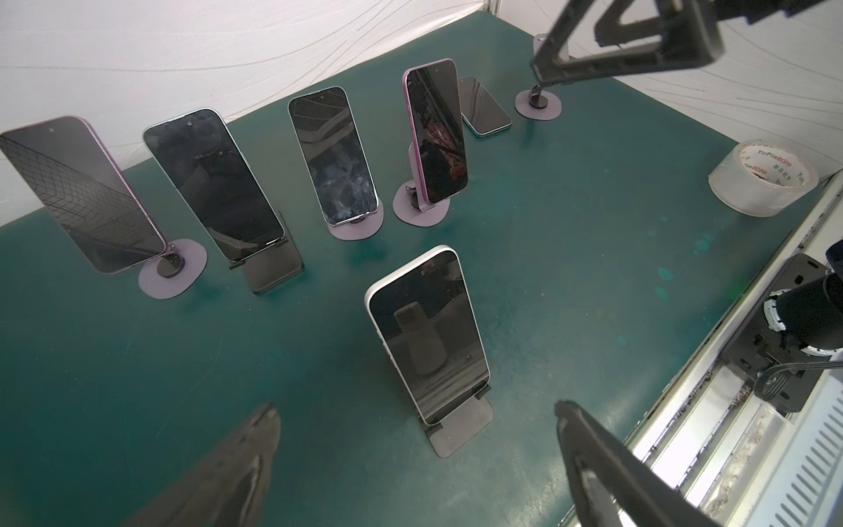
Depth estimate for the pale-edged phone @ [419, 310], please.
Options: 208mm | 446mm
208mm
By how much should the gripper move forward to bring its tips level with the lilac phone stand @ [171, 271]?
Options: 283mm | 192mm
283mm
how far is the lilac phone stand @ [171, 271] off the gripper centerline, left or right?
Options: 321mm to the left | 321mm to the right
321mm to the left
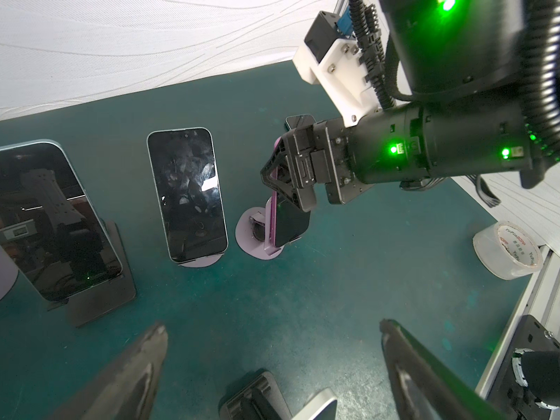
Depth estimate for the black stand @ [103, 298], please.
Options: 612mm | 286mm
286mm
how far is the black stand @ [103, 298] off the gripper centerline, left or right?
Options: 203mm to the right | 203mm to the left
203mm to the left
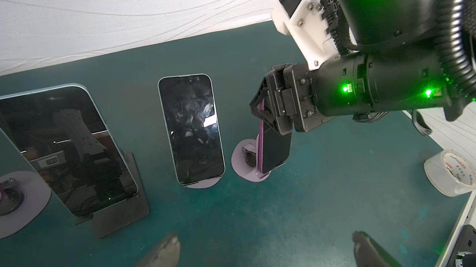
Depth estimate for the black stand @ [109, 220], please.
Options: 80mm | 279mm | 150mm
279mm
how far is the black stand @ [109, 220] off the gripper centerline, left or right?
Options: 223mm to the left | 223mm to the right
223mm to the left
